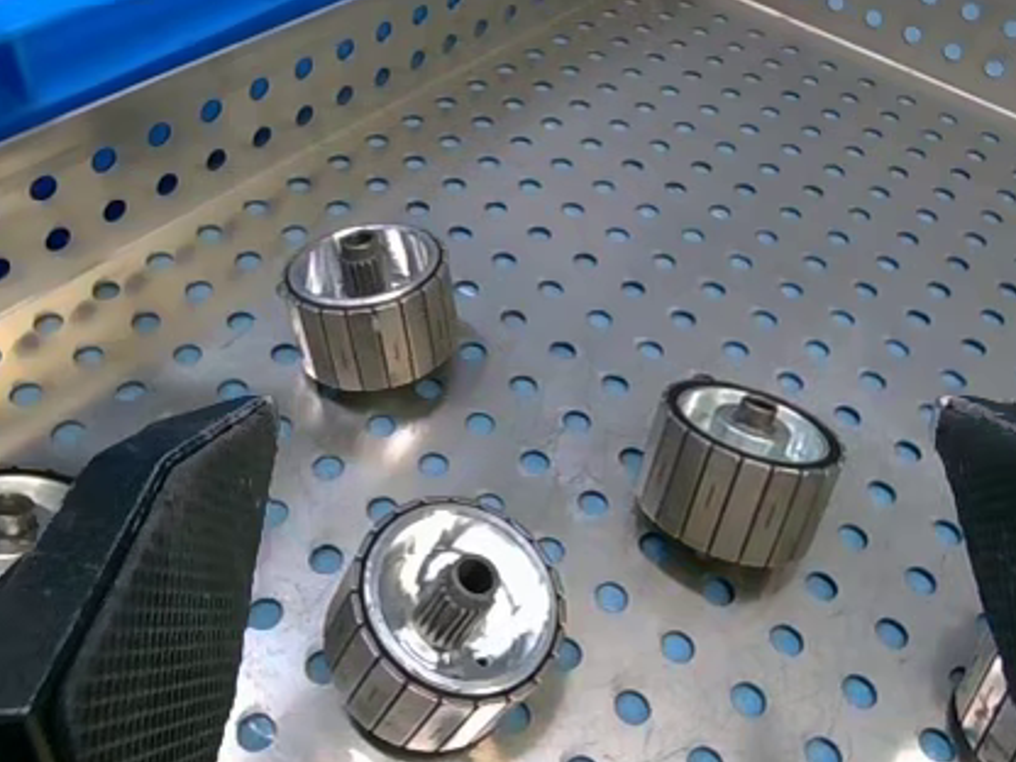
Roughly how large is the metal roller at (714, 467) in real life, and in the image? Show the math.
Real span ≈ 3.4 cm
Opposite edges: (648, 447), (825, 502)
Apparent span = √((825 − 648)² + (502 − 447)²) = 185 px
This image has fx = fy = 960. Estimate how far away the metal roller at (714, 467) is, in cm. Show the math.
Depth = focal length × real span / apparent span = 960 × 3.4 / 185 = 17.6 cm
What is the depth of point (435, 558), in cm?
15.8
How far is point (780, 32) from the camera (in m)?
0.363
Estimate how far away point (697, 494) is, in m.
0.176
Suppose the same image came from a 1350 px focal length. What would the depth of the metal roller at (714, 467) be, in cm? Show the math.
Depth = focal length × real span / apparent span = 1350 × 3.4 / 185 = 24.8 cm
